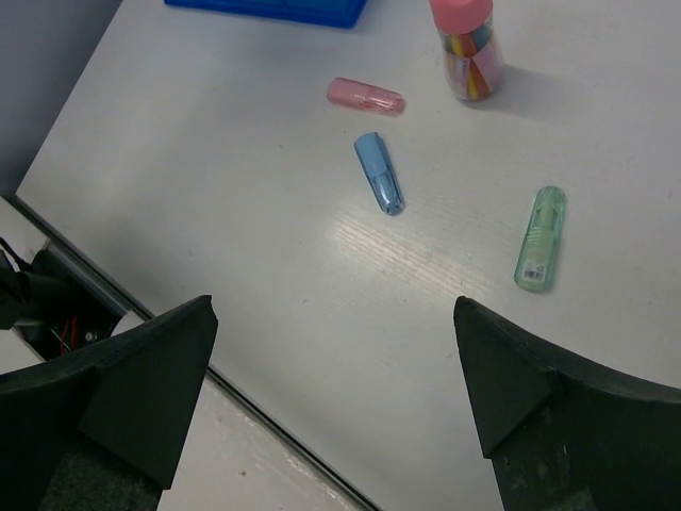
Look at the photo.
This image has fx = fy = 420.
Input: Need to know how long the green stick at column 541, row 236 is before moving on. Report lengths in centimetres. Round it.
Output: Approximately 9 centimetres.
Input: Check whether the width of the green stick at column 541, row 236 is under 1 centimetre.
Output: Nope.
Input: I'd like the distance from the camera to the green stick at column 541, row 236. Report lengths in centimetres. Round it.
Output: Approximately 32 centimetres.
